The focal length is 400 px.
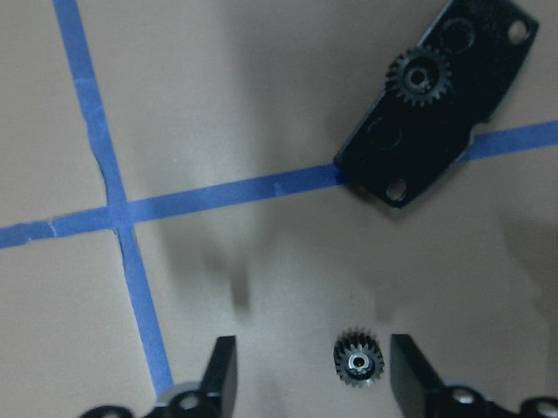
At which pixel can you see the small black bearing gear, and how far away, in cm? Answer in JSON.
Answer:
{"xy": [359, 359], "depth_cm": 18.1}

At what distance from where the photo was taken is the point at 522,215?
174 millimetres

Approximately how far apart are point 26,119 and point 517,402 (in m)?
0.25

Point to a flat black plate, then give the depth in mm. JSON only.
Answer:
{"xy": [465, 97], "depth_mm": 155}

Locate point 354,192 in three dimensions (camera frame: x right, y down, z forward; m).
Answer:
(0.031, -0.008, 0.174)

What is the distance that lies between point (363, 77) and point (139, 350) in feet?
0.51

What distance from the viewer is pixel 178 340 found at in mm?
186

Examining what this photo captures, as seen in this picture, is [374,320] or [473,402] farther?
[374,320]

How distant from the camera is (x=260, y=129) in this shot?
17.0 centimetres

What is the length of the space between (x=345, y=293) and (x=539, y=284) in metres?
0.09

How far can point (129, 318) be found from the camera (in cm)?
18.5

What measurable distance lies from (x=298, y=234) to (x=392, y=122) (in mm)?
61

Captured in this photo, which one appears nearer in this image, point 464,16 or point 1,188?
point 464,16

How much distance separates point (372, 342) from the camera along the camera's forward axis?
0.18 meters

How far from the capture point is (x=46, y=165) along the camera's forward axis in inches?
6.84

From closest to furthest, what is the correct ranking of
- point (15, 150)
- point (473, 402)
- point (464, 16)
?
point (473, 402), point (464, 16), point (15, 150)

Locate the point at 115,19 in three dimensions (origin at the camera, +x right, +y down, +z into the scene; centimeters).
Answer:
(-6.7, -7.8, 16.3)

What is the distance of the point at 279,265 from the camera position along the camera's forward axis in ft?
0.59

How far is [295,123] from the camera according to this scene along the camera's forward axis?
16.9cm
